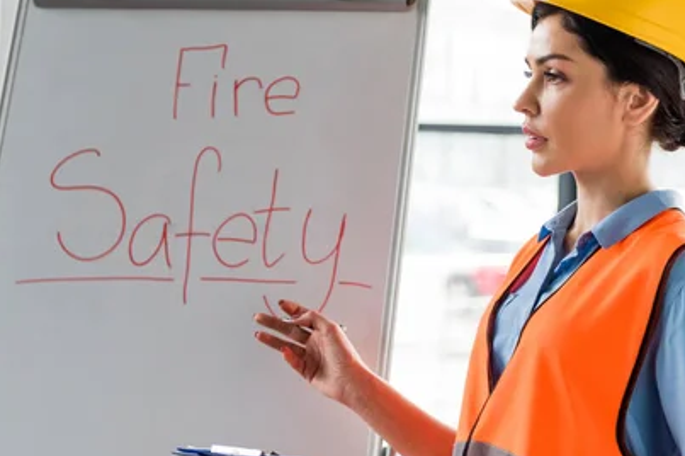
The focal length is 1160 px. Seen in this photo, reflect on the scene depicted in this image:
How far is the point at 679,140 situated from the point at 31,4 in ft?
3.72

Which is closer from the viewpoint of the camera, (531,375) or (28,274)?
(531,375)

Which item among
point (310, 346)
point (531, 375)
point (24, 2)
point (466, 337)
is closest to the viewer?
point (531, 375)

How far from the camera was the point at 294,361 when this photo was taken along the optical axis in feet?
5.38

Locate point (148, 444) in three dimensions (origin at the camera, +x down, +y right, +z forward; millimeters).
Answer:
(319, -285, 1725)

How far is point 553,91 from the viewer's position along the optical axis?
4.49 ft

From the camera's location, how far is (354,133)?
1.70 m

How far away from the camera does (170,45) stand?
1.86 metres

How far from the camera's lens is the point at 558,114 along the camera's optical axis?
1361 mm

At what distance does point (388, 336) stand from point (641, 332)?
460 mm

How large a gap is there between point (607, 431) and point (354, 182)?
1.91 feet

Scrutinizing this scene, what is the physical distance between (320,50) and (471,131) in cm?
105

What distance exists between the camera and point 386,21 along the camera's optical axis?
173cm

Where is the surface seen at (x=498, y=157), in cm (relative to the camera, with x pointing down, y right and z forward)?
(-17, 37, 271)

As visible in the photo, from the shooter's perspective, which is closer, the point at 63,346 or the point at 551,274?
the point at 551,274

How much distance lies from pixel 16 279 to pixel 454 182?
1222mm

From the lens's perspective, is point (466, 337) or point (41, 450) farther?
point (466, 337)

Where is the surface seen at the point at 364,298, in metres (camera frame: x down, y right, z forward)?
(0.10, 0.03, 1.63)

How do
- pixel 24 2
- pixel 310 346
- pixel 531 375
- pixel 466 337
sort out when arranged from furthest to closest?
pixel 466 337 > pixel 24 2 > pixel 310 346 > pixel 531 375

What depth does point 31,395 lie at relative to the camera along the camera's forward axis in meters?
1.80

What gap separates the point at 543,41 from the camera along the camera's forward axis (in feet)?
4.55

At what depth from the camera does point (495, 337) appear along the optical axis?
147 cm

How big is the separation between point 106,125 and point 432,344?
120 cm
